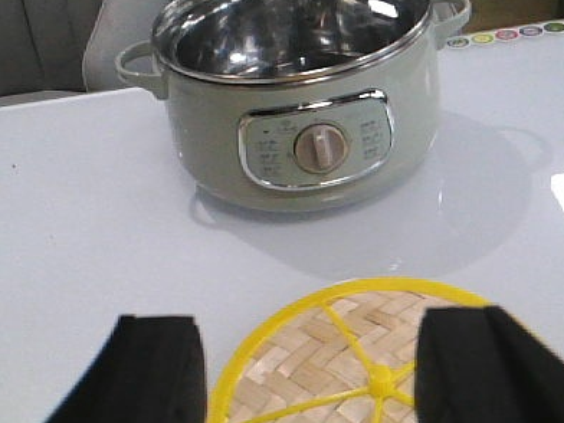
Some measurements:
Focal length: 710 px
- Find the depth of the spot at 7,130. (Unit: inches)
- 31.4 inches from the camera.
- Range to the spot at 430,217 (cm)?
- 58.6 centimetres or so.
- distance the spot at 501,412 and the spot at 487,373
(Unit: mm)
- I'd say 7 millimetres.
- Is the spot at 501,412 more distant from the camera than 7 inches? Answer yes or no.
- No.
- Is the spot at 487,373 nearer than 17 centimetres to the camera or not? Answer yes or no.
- Yes.
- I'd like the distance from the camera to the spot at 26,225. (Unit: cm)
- Looks like 65.5 centimetres.
